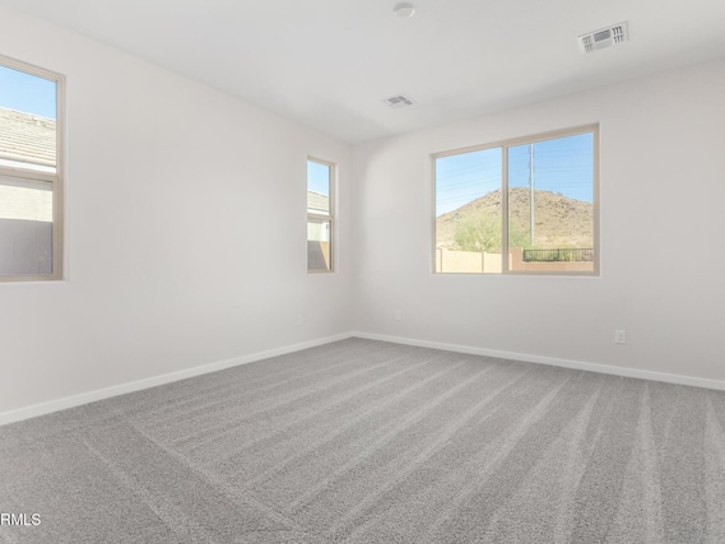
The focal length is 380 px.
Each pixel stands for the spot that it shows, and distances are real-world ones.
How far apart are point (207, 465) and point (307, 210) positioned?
3.41 m

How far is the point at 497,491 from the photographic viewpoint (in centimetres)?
173

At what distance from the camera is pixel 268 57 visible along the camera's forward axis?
124 inches

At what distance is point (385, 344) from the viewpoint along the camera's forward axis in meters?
4.96

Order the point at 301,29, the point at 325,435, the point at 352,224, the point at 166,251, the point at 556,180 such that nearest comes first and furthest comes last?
the point at 325,435 < the point at 301,29 < the point at 166,251 < the point at 556,180 < the point at 352,224

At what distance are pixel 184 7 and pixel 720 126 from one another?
427 cm

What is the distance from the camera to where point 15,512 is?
5.10ft

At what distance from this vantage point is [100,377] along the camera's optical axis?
292 cm

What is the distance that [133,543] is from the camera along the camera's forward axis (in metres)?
1.38

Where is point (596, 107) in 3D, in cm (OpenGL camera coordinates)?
(229, 161, -371)

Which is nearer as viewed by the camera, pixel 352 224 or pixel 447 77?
pixel 447 77

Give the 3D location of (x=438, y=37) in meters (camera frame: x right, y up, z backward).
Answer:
(0.58, 1.79, -2.88)

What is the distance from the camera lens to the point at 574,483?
1787 millimetres

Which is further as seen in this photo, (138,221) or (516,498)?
(138,221)

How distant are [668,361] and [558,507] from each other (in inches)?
103

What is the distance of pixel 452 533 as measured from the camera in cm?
145

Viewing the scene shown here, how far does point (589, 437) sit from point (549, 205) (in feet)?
8.38

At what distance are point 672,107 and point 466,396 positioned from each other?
3.12 metres

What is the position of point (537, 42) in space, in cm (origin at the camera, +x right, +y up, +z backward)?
(136, 179, -295)

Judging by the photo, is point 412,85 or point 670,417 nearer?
point 670,417

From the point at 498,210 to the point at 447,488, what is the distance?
3378 mm

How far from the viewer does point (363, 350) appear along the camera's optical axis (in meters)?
4.57

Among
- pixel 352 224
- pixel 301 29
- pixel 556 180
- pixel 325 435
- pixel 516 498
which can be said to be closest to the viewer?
pixel 516 498
